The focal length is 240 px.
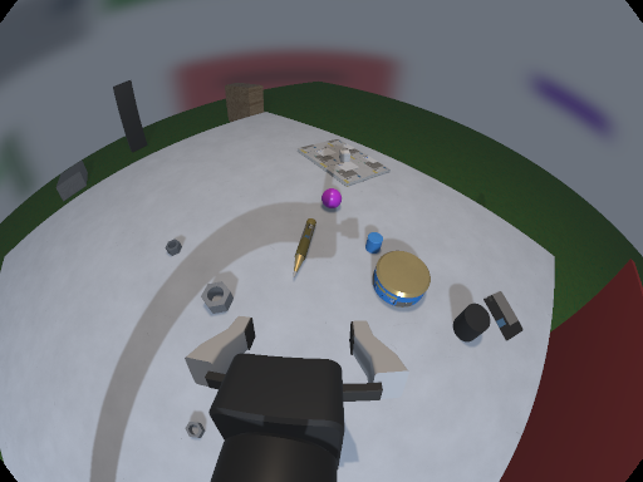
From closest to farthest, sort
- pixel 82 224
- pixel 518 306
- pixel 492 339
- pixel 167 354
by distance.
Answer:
pixel 167 354 → pixel 492 339 → pixel 518 306 → pixel 82 224

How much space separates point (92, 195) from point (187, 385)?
694 mm

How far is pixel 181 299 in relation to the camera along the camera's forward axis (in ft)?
1.034

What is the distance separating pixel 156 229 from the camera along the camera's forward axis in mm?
414

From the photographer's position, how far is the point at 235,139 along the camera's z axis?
0.711m

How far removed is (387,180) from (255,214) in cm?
32.5

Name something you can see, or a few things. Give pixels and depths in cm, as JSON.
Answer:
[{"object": "ball", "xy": [332, 198], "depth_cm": 44.6}, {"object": "marker", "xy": [304, 244], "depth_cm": 38.2}, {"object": "nut", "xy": [190, 429], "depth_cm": 18.8}, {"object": "cylinder", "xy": [373, 242], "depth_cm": 38.0}, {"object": "can", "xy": [401, 279], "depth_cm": 32.1}]

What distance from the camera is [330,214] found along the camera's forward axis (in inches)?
18.25

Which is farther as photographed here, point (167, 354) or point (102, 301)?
point (102, 301)

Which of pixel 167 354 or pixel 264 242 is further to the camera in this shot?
pixel 264 242

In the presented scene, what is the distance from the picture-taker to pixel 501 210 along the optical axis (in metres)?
1.715

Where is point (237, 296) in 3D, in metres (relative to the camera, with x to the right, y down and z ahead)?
(-0.120, 0.081, 0.328)

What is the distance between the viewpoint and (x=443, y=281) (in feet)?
1.186

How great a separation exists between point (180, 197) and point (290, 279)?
1.142ft

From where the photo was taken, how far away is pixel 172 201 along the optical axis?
47.7 centimetres

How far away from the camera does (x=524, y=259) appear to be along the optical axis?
403 millimetres

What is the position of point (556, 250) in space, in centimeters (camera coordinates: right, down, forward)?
(207.5, 8.3, 140.7)

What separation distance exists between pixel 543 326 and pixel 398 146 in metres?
2.441
